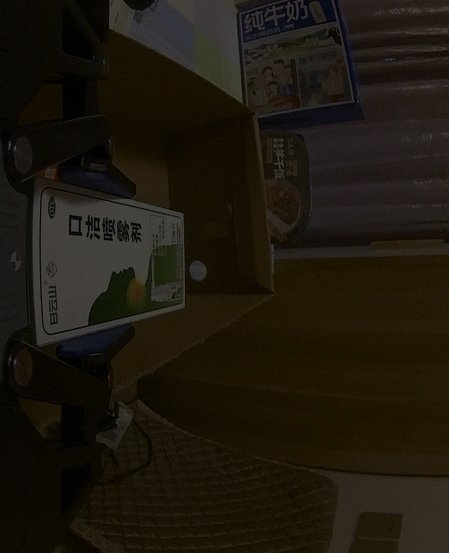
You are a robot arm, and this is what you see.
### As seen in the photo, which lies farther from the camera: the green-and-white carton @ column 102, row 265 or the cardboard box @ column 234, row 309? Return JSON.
{"answer": "cardboard box"}

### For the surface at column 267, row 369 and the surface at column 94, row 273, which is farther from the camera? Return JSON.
{"answer": "surface at column 267, row 369"}

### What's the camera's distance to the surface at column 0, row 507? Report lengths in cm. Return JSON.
{"answer_cm": 4.4}

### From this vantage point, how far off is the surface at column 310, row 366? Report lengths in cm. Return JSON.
{"answer_cm": 75.9}

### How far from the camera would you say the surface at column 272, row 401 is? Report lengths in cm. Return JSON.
{"answer_cm": 81.2}

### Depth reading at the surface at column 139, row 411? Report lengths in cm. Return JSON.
{"answer_cm": 89.9}

